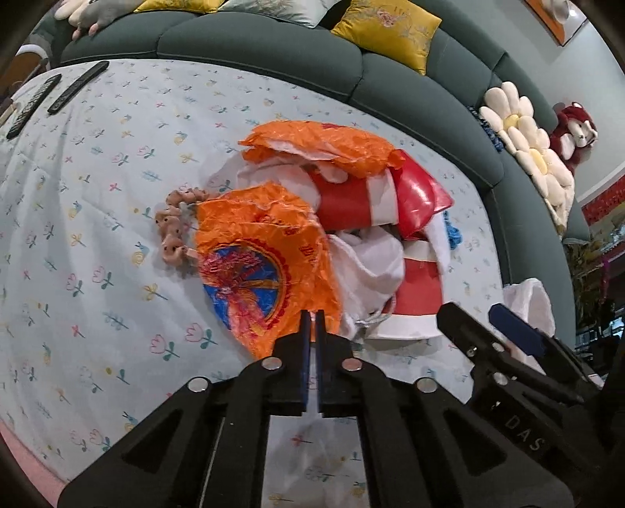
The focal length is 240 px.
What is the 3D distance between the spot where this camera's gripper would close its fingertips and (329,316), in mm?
32

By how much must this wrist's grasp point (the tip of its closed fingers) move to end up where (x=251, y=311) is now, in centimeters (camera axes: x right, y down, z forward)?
(-4.2, 0.5, 2.6)

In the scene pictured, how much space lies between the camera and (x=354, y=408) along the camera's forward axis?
6.6 centimetres

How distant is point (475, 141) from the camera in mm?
687

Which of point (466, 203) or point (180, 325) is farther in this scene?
point (466, 203)

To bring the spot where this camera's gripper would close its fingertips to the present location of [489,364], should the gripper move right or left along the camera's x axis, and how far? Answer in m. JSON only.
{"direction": "right", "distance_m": 0.077}

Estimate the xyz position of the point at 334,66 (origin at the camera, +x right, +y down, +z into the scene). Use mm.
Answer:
(63, -565, 564)

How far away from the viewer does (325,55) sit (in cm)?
55.7

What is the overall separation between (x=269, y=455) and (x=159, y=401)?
90mm

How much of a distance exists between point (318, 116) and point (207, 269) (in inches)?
10.46

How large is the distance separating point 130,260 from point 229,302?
0.093 metres

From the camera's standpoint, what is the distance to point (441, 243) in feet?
0.675

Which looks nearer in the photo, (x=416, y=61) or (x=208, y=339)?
(x=208, y=339)

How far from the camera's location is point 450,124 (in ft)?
2.150

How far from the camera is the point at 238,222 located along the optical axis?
0.498 ft

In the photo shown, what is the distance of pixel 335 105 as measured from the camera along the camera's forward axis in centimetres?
32.8

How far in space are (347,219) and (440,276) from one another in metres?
0.108

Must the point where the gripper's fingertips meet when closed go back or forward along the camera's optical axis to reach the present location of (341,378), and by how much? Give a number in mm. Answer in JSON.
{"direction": "back", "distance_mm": 54}

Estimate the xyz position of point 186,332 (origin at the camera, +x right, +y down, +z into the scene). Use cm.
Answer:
(-9.2, 5.7, 15.0)

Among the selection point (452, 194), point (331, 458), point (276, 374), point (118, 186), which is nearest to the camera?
point (276, 374)

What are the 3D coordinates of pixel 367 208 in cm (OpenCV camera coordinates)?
(4.2, -3.5, 18.0)

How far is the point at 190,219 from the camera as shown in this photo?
7.20 inches

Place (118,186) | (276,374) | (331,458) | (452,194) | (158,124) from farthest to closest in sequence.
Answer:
1. (452,194)
2. (158,124)
3. (118,186)
4. (331,458)
5. (276,374)

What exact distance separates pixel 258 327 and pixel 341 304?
2.55 inches

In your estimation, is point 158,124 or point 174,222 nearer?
point 174,222

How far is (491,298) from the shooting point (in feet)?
0.931

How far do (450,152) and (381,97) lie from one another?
31.8 cm
